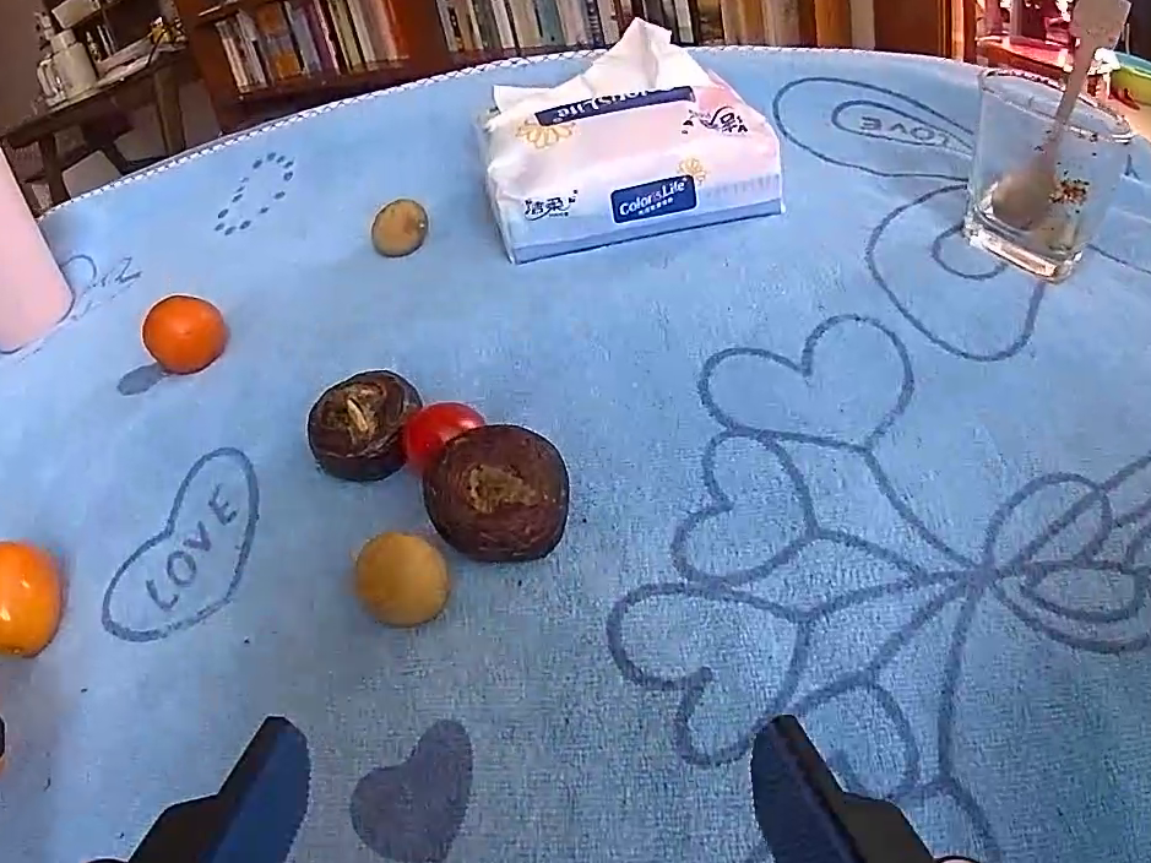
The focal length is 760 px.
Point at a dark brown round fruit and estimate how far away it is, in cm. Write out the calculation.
Location: (494, 488)
Opposite edges: (424, 492), (568, 492)
Size in pixels = 568 - 424 = 144 px
True size ≈ 3.9 cm
Distance from the camera = focal length · true size / size in pixels = 760 · 3.9 / 144 = 20.6 cm
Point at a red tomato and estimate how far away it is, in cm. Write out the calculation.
Location: (440, 421)
Opposite edges: (404, 455), (464, 405)
Size in pixels = √((464 - 404)² + (455 - 405)²) = 78 px
True size ≈ 2.4 cm
Distance from the camera = focal length · true size / size in pixels = 760 · 2.4 / 78 = 23.4 cm
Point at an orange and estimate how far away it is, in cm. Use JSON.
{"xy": [11, 587], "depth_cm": 21.4}
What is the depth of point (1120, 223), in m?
0.256
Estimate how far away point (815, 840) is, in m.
0.086
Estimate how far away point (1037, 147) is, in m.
0.218
